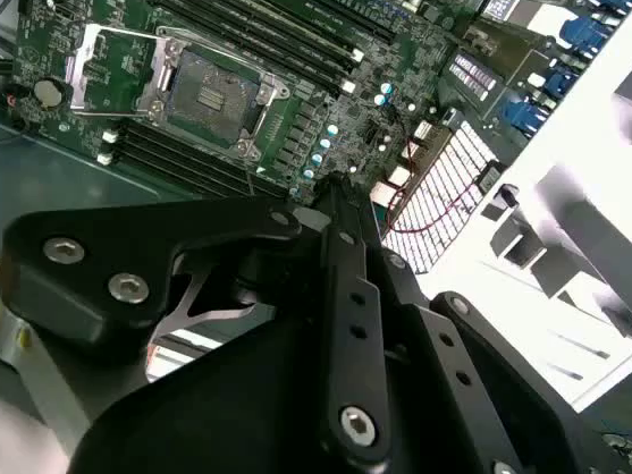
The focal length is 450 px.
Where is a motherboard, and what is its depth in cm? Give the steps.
Position in the image: (203, 79)
Endpoints: (15, 84), (436, 84)
Apparent size = 436 − 15 = 421 px
True size ≈ 31.7 cm
Depth = focal length × true size / apparent size = 450 × 31.7 / 421 = 33.9 cm
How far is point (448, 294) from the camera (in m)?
0.12
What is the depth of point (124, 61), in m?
0.33
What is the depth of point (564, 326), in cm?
47.2
